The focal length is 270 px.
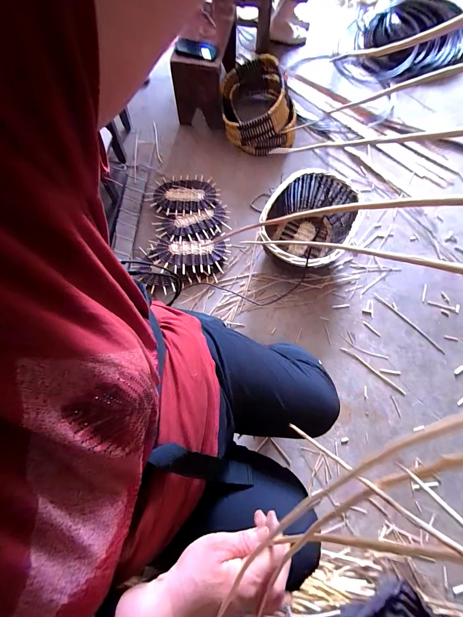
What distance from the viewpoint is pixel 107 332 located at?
0.187 meters

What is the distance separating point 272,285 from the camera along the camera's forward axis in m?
1.044

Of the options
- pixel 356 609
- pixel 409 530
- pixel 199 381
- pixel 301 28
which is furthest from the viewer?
pixel 301 28

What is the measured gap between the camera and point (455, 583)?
2.597 ft

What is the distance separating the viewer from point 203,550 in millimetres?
287

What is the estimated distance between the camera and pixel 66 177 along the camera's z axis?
17.4cm

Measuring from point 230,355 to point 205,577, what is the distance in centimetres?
29.1

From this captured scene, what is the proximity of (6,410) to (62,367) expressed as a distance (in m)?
0.031

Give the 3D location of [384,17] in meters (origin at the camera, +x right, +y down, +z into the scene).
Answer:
(0.868, -1.653, 1.538)

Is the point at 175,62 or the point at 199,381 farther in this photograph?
the point at 175,62

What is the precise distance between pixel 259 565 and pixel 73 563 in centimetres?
20.0

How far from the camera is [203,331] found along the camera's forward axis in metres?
0.503

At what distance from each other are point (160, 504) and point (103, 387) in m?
0.229

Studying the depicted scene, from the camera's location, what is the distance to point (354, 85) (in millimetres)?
1353

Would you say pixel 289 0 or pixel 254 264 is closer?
pixel 254 264

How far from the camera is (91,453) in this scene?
0.172 metres

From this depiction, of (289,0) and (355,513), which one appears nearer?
(355,513)

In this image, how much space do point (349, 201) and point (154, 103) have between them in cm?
106.1

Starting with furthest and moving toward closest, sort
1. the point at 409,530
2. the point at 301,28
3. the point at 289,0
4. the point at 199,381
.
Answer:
the point at 301,28 > the point at 289,0 > the point at 409,530 > the point at 199,381

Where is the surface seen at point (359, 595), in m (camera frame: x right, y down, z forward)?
(0.354, 0.792, 0.748)

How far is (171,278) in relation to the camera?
3.360 feet

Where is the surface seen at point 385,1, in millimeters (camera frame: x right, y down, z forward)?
(912, -1821, 1608)

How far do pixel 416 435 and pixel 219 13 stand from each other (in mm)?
1758
